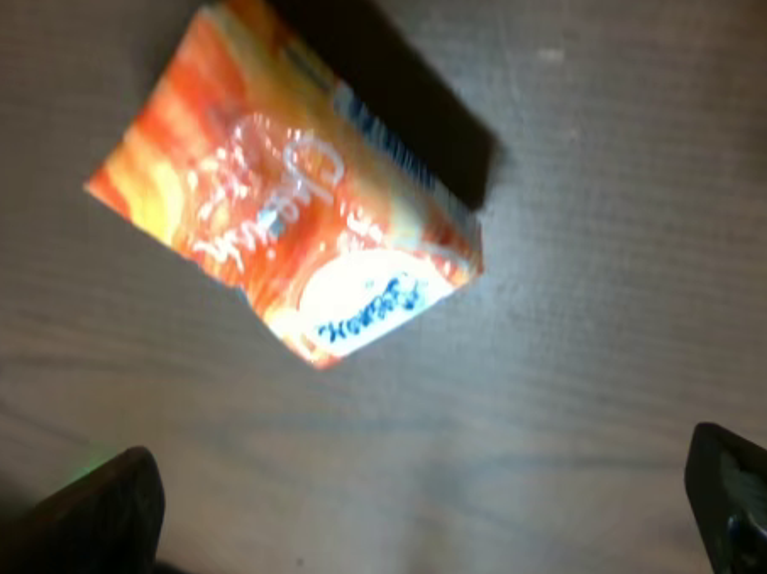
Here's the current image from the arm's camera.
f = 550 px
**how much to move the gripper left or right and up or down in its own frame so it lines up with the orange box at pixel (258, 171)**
Left by 2.9 centimetres and up by 4.7 centimetres.

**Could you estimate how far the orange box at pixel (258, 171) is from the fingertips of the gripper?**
6.3 centimetres.

